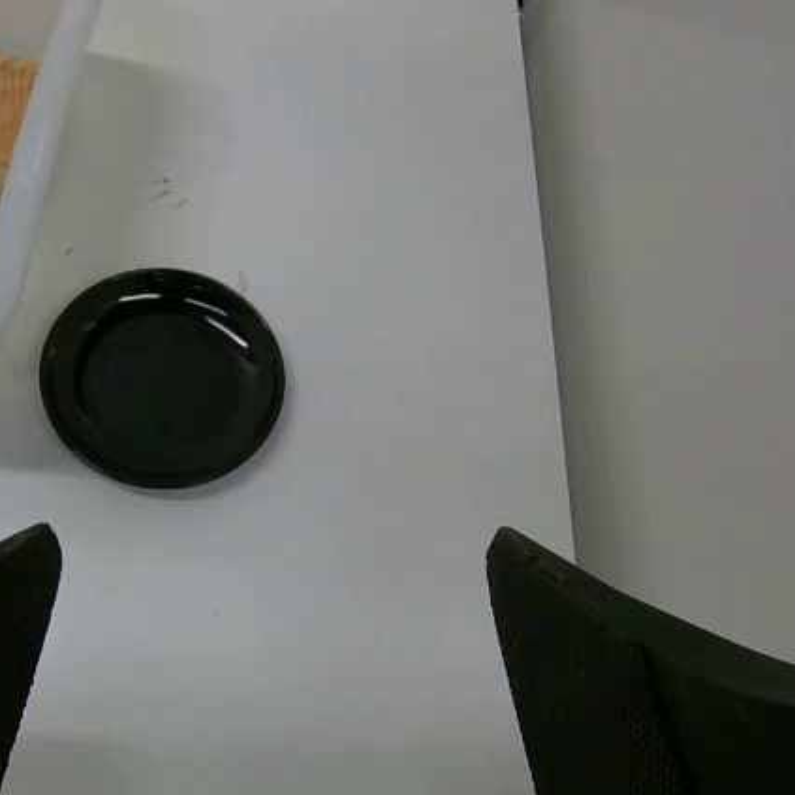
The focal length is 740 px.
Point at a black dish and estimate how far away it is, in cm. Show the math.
Pixel: (160, 361)
Edge pixels: (40, 378), (284, 378)
Size in pixels = 284 - 40 = 244 px
Physical size: about 14.8 cm
Distance from the camera = focal length * physical size / size in pixels = 740 * 14.8 / 244 = 44.9 cm
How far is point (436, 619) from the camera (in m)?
0.453
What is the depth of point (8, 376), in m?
0.452
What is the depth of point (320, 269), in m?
0.519
